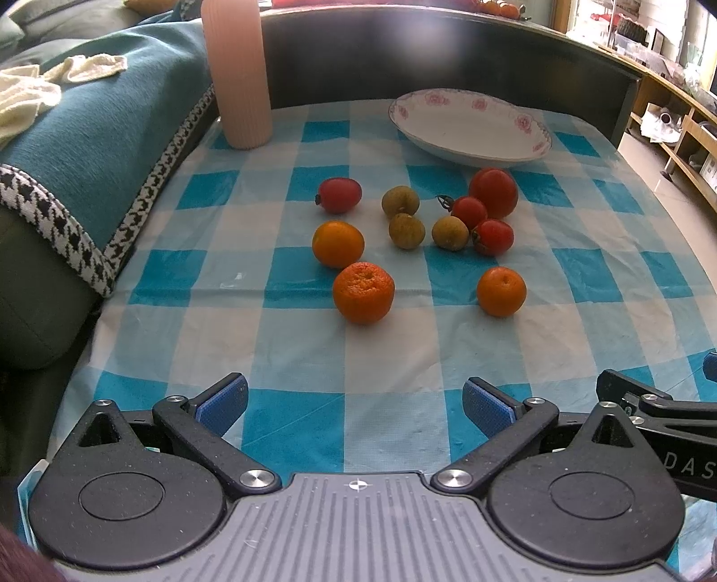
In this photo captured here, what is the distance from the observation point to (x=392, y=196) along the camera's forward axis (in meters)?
0.245

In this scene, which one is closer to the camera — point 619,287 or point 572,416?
point 572,416

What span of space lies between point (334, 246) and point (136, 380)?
15.9 centimetres

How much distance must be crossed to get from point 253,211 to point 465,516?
0.272 meters

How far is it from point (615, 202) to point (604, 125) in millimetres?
239

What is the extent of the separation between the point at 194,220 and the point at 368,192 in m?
0.156

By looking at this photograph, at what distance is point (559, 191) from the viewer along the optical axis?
282mm

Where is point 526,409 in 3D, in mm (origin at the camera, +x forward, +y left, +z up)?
(92, -53, -34)

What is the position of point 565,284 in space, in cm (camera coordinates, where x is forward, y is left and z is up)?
(21.7, -15.7, 1.4)

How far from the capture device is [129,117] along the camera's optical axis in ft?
0.687

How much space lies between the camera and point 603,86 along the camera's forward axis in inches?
12.59

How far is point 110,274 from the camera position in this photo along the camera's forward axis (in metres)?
0.214

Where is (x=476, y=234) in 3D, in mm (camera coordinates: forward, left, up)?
(225, -85, 49)

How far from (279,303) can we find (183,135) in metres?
0.260

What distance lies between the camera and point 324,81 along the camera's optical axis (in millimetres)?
368

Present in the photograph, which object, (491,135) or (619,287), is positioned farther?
(491,135)

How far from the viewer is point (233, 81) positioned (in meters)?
0.263

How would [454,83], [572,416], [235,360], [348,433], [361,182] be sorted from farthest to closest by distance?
[454,83] → [361,182] → [235,360] → [348,433] → [572,416]

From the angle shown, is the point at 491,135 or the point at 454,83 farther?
the point at 454,83

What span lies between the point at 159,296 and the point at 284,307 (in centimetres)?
10.1

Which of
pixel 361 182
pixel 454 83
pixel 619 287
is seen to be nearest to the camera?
pixel 619 287

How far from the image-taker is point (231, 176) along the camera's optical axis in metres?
0.304

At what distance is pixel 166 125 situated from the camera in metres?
0.272
